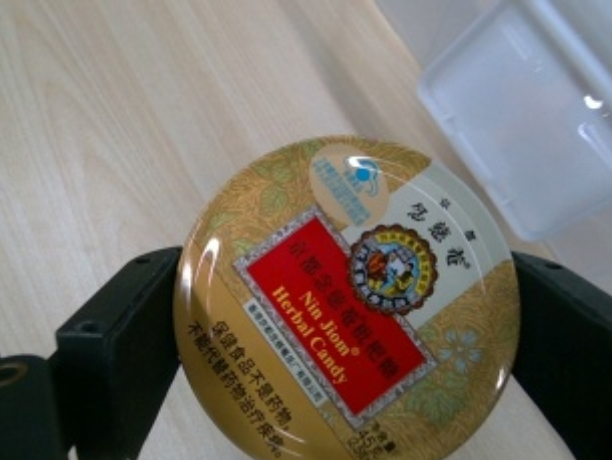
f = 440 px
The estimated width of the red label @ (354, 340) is 1.2 cm.
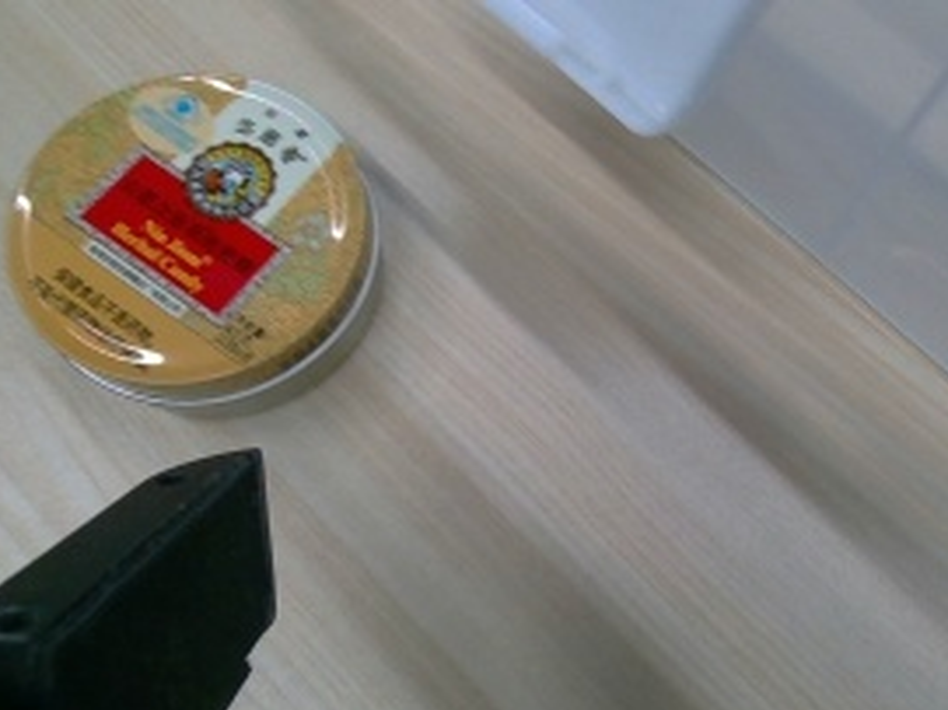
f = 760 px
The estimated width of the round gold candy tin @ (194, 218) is 7.0 cm.
